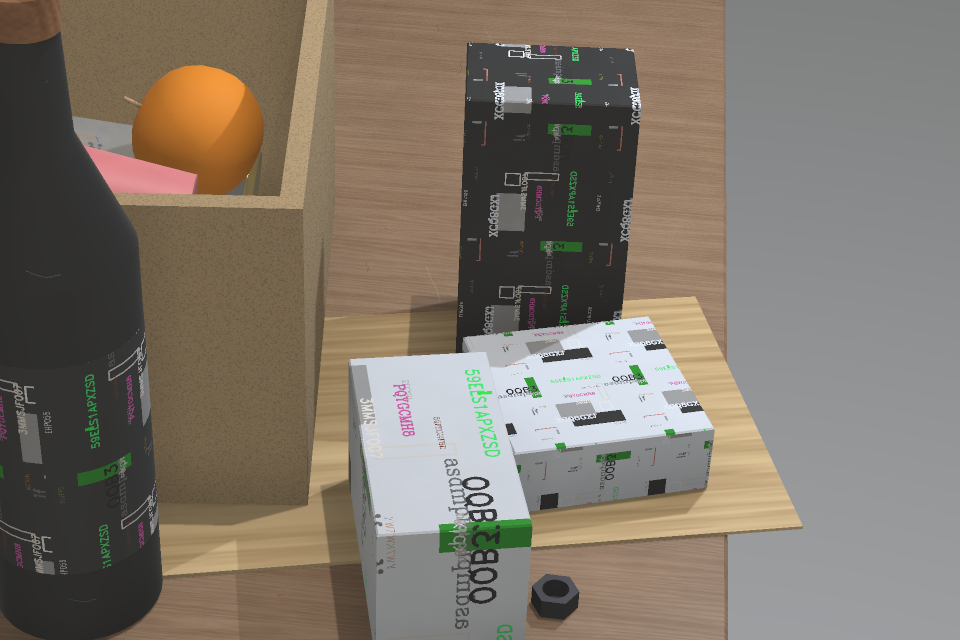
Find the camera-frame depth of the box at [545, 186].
Approximately 38.8 in.

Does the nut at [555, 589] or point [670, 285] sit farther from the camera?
Point [670, 285].

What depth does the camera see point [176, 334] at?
Approximately 34.8 in.

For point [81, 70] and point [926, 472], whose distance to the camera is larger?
Point [926, 472].

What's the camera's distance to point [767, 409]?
Approximately 92.7 in.

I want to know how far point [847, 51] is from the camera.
Approximately 127.1 in.

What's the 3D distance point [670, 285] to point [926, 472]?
Approximately 48.1 in.

